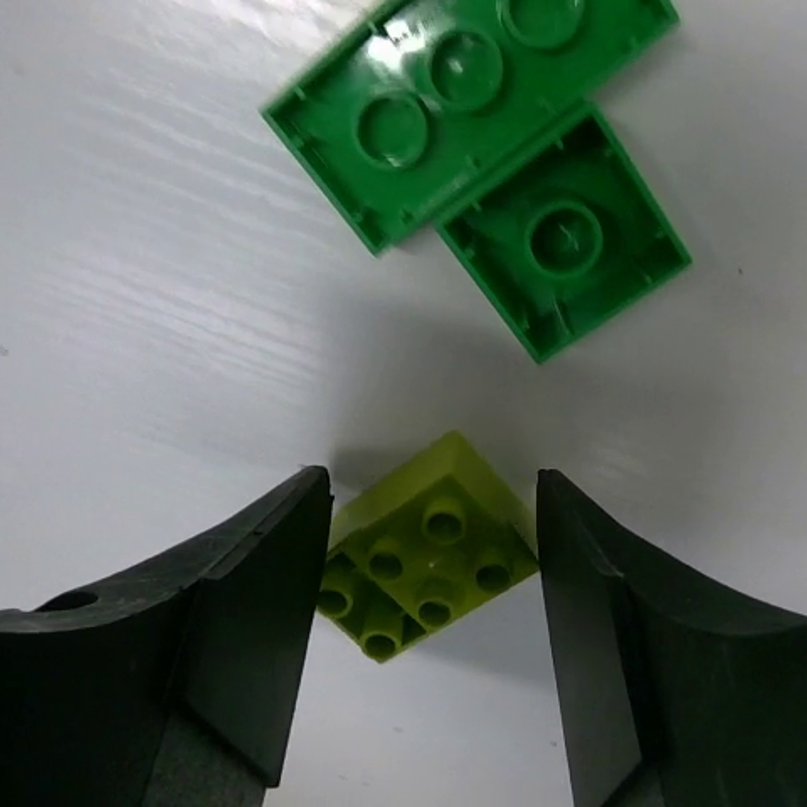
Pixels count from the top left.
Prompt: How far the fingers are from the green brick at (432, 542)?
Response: roughly 0.8 in

